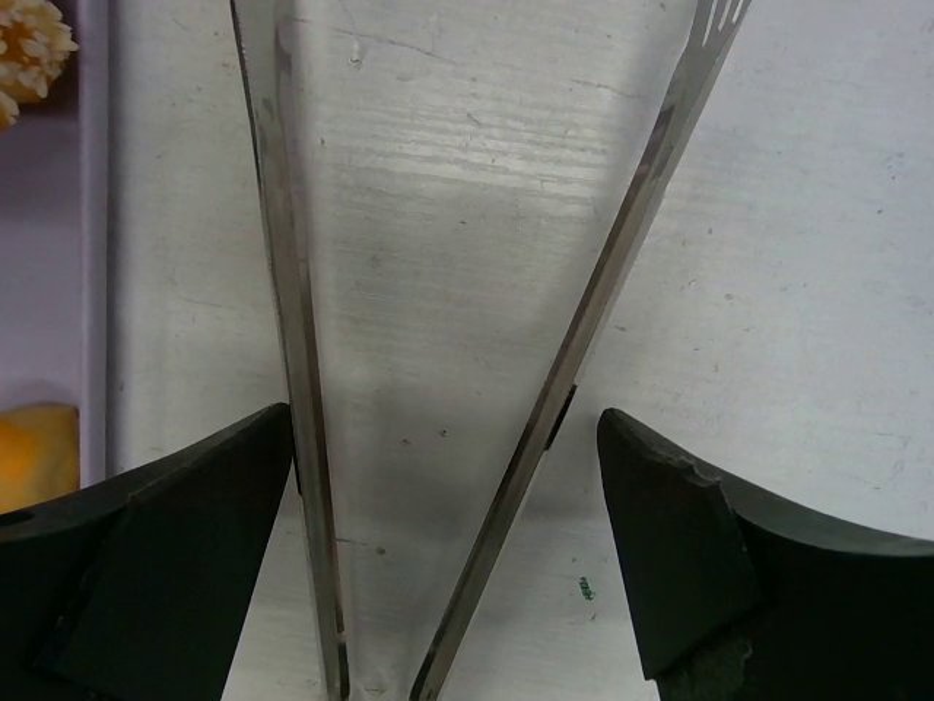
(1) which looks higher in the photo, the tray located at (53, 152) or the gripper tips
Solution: the tray located at (53, 152)
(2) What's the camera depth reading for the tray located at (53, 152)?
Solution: ~140 mm
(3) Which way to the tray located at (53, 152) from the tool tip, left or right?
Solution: left
